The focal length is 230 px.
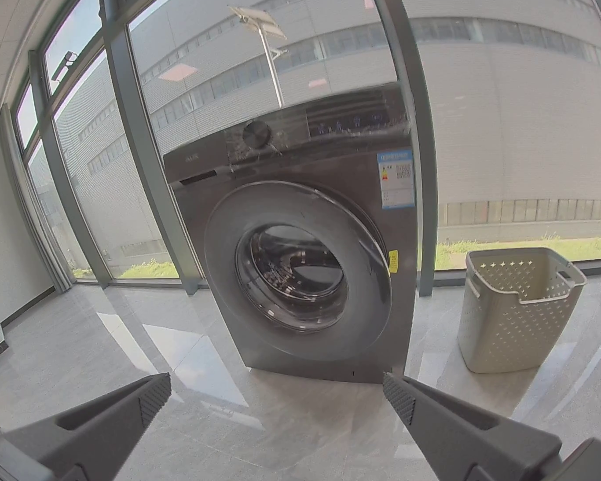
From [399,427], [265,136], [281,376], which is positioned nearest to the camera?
[265,136]

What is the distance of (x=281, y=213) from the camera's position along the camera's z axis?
49.2cm

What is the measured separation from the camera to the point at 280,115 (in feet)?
1.41

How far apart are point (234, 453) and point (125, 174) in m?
1.83

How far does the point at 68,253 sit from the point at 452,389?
389.9 centimetres

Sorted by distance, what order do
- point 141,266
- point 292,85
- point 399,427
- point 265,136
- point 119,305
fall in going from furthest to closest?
point 141,266 → point 119,305 → point 292,85 → point 399,427 → point 265,136

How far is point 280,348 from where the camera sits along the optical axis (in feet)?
2.13

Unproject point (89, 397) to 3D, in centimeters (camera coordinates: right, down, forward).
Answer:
(-101.2, 75.4, 66.2)

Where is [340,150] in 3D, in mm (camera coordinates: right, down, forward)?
(77, -171, 423)

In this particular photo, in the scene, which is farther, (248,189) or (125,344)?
(125,344)

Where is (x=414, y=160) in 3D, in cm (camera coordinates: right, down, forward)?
(21.4, -15.1, 40.3)

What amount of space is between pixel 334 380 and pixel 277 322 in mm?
322

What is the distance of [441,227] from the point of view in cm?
100.7

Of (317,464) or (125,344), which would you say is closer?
(317,464)

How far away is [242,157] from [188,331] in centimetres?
104.6

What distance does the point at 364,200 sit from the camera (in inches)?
17.87

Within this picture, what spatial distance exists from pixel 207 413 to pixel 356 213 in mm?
812

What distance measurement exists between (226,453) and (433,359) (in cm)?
76.9

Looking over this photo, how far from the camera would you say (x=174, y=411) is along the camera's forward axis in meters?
0.64

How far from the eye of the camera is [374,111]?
0.38 m

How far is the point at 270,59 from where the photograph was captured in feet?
2.99

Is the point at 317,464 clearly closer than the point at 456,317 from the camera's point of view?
Yes

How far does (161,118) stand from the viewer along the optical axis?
3.781ft
